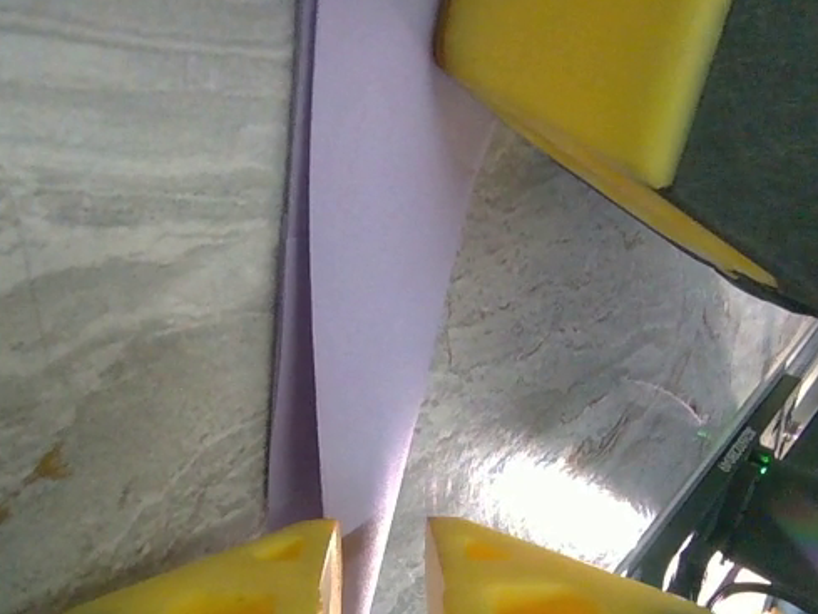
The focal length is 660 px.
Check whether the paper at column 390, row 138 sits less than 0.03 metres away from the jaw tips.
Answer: no
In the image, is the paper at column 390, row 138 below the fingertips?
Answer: no
